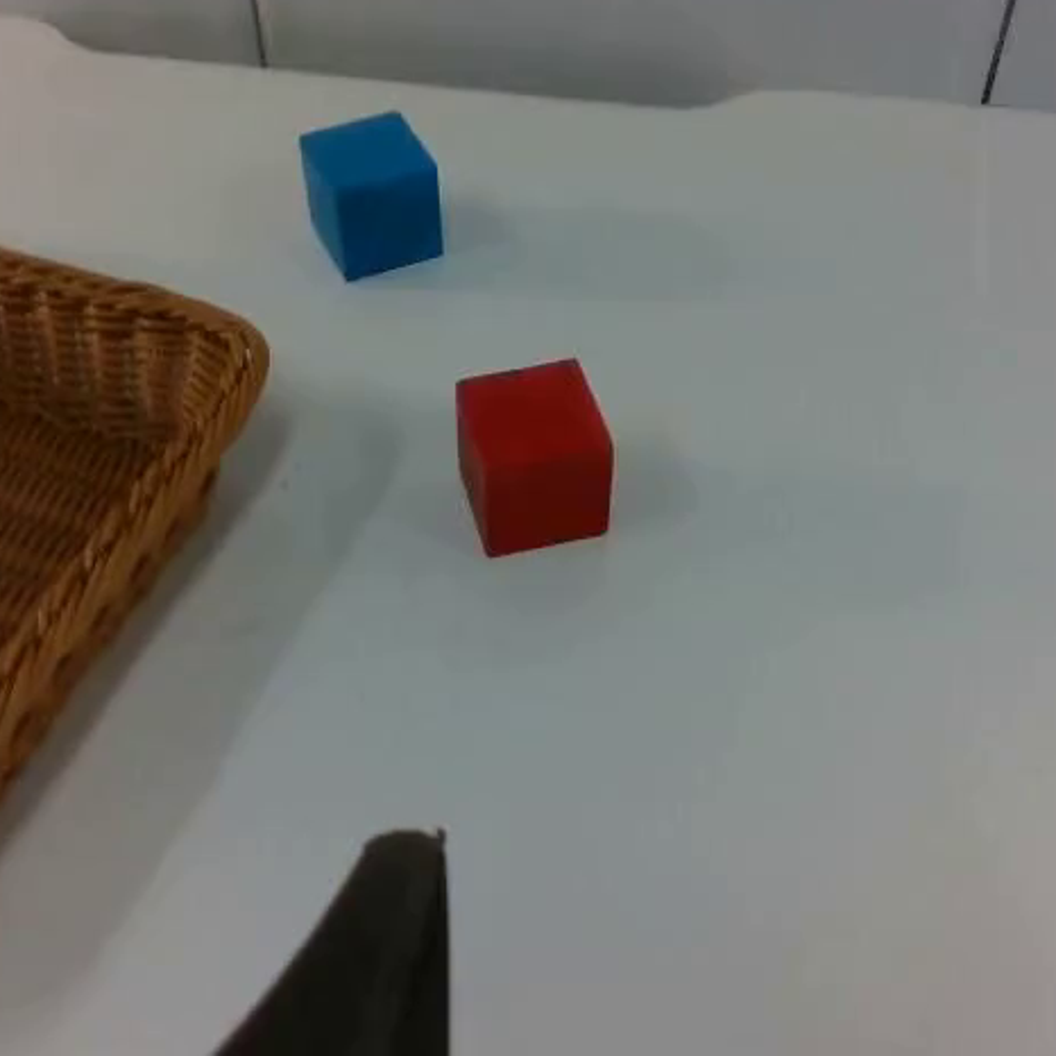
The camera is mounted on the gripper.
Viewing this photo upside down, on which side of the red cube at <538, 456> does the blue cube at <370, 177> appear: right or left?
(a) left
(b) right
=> (b) right
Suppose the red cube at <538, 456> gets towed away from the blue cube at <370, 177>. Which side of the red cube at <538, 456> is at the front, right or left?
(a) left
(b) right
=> (b) right
